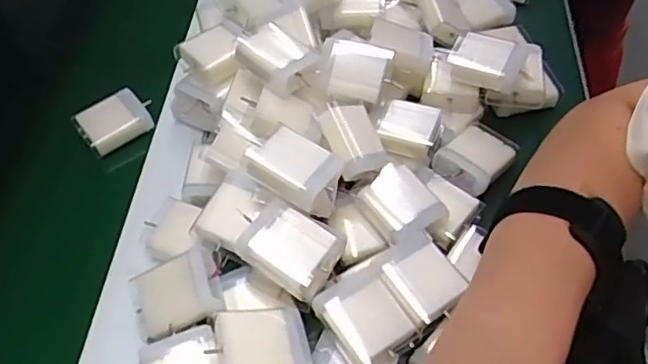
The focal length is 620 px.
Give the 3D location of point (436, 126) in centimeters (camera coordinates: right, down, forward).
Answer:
(8.0, -3.9, 43.7)

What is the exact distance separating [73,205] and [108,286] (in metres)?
1.018

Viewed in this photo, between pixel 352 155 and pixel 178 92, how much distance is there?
0.505ft

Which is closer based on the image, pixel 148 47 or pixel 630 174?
pixel 630 174

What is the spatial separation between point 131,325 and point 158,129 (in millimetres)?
171

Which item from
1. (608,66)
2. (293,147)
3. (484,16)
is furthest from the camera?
(608,66)

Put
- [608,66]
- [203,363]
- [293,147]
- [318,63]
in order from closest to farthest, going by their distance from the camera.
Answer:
[203,363] → [293,147] → [318,63] → [608,66]

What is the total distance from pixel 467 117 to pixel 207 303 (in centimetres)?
23.4

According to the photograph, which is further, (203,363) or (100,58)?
(100,58)

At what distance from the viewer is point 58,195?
4.335 ft

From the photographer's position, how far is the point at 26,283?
4.206 feet

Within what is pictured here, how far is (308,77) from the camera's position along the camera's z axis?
0.419 meters

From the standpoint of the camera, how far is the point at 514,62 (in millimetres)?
446

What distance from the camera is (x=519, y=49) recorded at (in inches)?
18.01

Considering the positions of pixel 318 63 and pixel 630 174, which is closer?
pixel 630 174

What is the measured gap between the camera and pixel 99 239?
53.84 inches

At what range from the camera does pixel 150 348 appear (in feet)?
1.107

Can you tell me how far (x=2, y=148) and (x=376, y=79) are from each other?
43.06 inches

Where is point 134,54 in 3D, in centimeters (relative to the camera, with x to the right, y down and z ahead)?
(-34.9, -23.5, 113.6)

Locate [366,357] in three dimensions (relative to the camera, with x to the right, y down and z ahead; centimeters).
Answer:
(2.3, 9.6, 33.6)

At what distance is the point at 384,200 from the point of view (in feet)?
1.299

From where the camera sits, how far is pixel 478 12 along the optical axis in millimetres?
533

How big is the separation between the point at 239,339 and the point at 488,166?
0.211 m
